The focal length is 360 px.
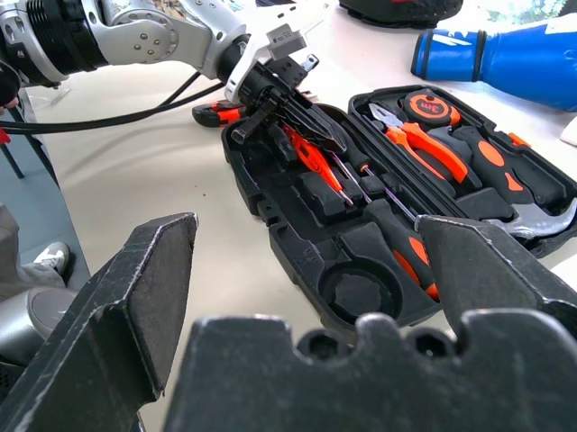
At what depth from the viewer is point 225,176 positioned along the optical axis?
0.330 meters

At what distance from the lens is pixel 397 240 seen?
0.268m

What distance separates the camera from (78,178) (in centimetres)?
31.7

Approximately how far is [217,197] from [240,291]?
0.096 meters

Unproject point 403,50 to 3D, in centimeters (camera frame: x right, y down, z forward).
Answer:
(18.4, -25.6, 54.6)

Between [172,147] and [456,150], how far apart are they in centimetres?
28.2

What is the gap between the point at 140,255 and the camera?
6.7 cm

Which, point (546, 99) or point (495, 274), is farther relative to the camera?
point (546, 99)

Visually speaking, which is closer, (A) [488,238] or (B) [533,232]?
(A) [488,238]

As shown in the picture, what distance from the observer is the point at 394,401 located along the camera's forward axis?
0.040 meters

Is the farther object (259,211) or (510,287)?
(259,211)

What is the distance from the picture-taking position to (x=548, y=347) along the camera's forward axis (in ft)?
0.151

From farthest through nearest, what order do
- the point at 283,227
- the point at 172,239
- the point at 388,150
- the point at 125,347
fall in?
the point at 388,150 > the point at 283,227 > the point at 172,239 > the point at 125,347

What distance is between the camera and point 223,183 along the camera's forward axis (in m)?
0.325

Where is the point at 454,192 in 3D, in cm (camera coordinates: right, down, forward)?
(14.7, -2.0, 30.5)

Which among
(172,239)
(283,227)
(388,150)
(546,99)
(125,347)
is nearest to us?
(125,347)

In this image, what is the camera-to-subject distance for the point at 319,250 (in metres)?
0.263

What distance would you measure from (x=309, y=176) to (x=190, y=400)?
0.903ft

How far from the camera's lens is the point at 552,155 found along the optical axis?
376mm

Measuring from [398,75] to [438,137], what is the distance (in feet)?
0.550

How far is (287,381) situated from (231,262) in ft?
0.753

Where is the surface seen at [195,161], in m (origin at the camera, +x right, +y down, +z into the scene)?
(-0.086, -0.052, 0.341)

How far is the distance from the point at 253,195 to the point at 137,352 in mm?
231
